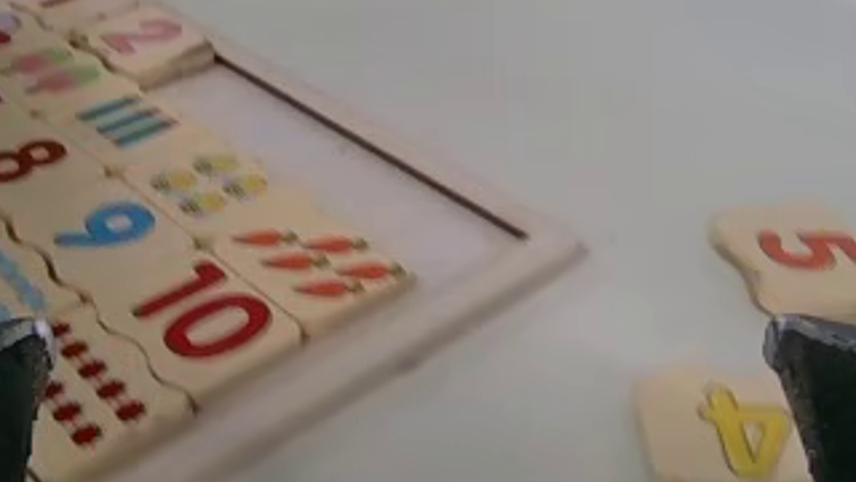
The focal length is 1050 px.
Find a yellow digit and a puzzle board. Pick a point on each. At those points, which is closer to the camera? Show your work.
Yellow digit: at (753, 432), depth ≈ 17.5 cm
Puzzle board: at (236, 253), depth ≈ 21.5 cm
Depths: 17.5 < 21.5
Closer to the camera: yellow digit
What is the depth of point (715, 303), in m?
0.207
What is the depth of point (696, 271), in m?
0.215
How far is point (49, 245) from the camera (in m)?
0.219
